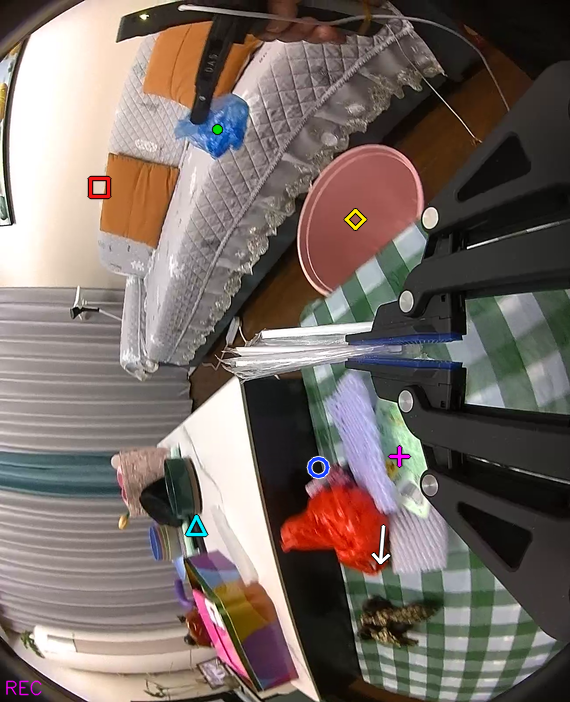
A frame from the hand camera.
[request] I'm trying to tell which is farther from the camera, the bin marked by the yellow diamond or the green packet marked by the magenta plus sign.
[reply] the bin
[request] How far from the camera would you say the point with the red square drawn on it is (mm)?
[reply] 1043 mm
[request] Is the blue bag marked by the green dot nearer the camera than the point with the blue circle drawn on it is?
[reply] yes
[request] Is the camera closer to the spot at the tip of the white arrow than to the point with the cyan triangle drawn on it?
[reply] yes
